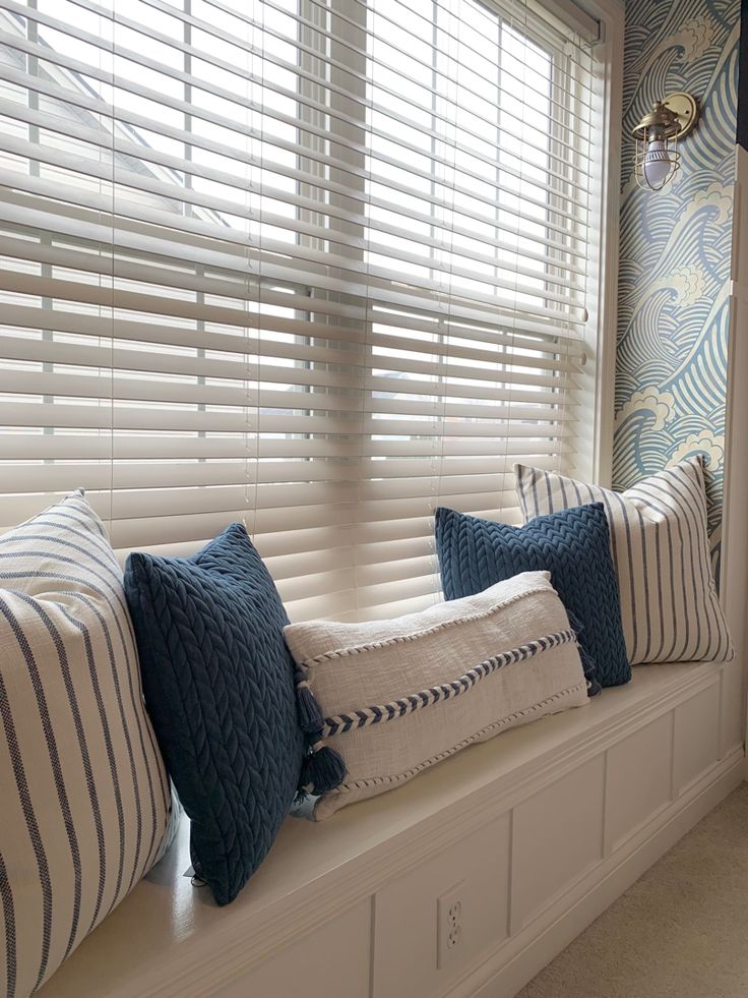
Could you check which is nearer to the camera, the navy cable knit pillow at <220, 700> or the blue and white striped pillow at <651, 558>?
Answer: the navy cable knit pillow
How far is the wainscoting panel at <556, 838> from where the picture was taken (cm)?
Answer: 199.5 cm
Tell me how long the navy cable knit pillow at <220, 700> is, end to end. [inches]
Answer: 18.0 in
